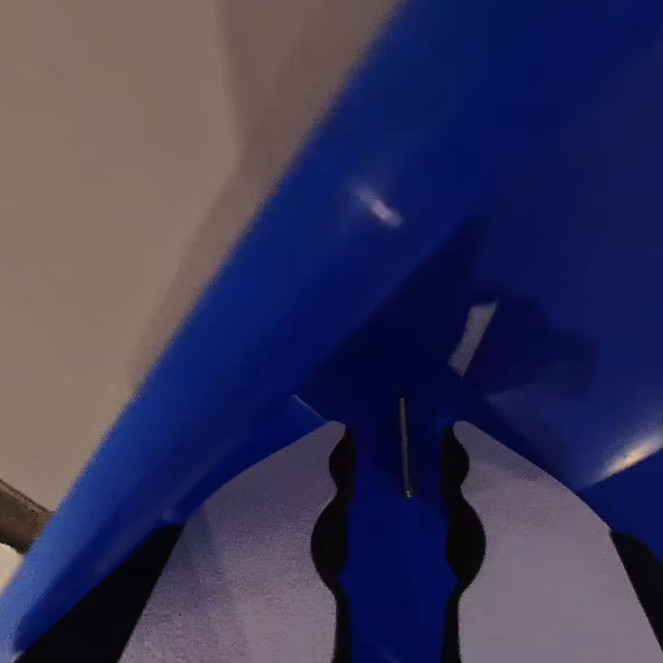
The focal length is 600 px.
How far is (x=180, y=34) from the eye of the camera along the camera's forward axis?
137 mm

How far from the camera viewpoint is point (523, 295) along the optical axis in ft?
0.43

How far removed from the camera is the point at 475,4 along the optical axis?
0.187 feet

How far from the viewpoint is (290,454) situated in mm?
112

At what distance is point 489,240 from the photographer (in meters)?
0.13

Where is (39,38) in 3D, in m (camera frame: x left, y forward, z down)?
(0.059, 0.151, -0.057)

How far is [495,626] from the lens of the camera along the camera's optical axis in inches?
2.72

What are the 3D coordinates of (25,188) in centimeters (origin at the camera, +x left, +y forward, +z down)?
(7.6, 17.6, -3.2)

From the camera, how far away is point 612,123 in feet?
0.36

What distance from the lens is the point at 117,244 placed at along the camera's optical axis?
0.17 m

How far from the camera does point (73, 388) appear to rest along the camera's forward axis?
218 mm

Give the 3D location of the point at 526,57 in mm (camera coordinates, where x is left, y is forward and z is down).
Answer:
(-19, 62, -25)
